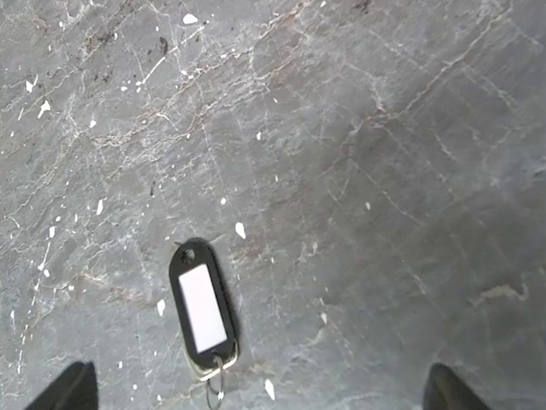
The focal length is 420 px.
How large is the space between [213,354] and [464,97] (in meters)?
0.131

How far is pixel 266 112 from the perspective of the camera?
178 millimetres

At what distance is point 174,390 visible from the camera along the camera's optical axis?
186 mm

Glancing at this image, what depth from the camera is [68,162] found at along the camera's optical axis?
230 millimetres

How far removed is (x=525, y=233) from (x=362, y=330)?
2.39 inches

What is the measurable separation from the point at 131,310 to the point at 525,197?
166 millimetres

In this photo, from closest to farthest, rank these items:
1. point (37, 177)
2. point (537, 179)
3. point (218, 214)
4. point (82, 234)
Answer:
1. point (537, 179)
2. point (218, 214)
3. point (82, 234)
4. point (37, 177)

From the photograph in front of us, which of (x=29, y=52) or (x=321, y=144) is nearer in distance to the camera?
(x=321, y=144)

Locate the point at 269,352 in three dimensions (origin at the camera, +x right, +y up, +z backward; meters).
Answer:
(-0.002, -0.051, -0.169)

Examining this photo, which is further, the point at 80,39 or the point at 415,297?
the point at 80,39

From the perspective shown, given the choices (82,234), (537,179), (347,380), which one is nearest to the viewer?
(537,179)

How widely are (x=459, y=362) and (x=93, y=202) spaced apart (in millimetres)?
178

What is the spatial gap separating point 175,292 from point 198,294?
12 mm

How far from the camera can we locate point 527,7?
0.450 feet

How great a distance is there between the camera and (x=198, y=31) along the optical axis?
0.655 feet

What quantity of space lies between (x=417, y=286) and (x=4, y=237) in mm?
230

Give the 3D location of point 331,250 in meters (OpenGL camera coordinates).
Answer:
(0.021, -0.015, -0.161)

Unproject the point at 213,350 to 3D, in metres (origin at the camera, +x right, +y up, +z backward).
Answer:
(-0.024, -0.052, -0.175)

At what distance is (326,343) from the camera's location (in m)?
0.159

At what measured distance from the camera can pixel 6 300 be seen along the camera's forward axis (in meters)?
0.240

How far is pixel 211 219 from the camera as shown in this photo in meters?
0.186

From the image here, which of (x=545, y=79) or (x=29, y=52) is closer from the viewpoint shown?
(x=545, y=79)

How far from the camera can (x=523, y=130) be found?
13.6 centimetres
